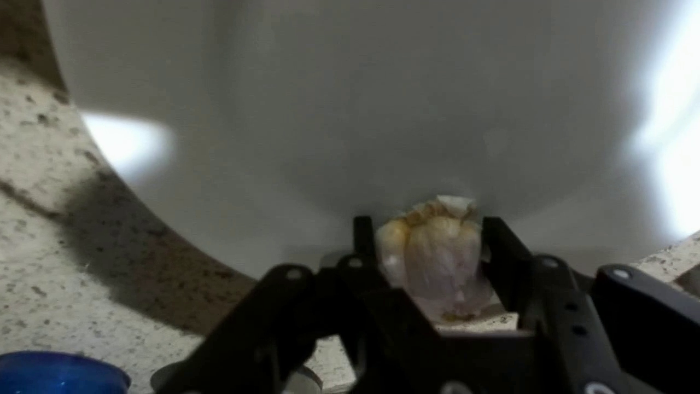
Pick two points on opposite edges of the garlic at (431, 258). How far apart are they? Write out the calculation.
True span: about 4.5 cm
Edge pixels: (423, 203), (442, 320)
Span in the image = sqrt((442 - 423)^2 + (320 - 203)^2) = 119 px
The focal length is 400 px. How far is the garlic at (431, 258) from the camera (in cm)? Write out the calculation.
Distance = focal length * true span / span in the image = 400 * 4.5 / 119 = 15.1 cm
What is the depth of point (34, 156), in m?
0.14
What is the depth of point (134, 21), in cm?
9.3
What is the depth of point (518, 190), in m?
0.16
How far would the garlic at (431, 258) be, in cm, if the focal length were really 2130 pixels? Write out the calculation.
Distance = focal length * true span / span in the image = 2130 * 4.5 / 119 = 80.5 cm
